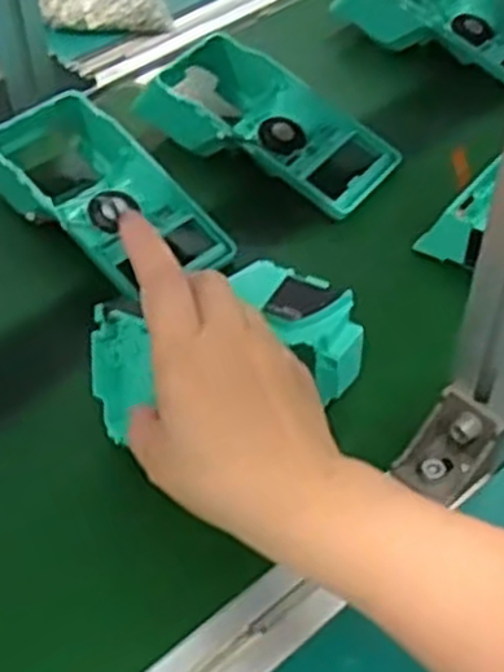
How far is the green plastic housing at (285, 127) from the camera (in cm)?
63.7
